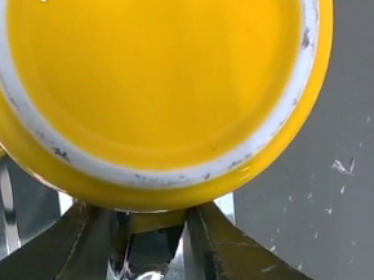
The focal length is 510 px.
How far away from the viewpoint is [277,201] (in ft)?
0.747

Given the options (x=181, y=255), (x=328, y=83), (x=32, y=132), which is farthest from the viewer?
(x=328, y=83)

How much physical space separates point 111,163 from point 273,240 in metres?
0.145

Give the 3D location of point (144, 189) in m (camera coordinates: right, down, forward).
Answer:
(-0.009, 0.010, 0.104)

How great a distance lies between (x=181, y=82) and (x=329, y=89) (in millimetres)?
141

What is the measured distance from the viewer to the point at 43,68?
3.87 inches

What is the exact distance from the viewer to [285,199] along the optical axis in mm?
229

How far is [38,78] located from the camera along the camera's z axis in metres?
0.098

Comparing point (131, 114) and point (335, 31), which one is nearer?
point (131, 114)

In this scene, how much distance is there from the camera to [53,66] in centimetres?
9.9

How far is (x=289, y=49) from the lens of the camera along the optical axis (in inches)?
4.36

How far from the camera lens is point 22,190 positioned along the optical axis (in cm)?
18.3

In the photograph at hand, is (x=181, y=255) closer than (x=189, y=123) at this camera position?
No

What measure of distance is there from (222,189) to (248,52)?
30 millimetres

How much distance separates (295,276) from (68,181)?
4.7 centimetres

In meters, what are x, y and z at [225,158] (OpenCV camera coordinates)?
(0.008, 0.004, 0.108)

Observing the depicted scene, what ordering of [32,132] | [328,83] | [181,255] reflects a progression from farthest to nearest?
[328,83] → [181,255] → [32,132]

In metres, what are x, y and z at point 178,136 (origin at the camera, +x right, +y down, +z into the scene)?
(-0.002, -0.001, 0.107)

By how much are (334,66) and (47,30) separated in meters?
0.162

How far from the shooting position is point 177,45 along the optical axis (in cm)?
10.6

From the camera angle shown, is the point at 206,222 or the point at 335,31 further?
the point at 335,31

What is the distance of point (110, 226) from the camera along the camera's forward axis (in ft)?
0.429
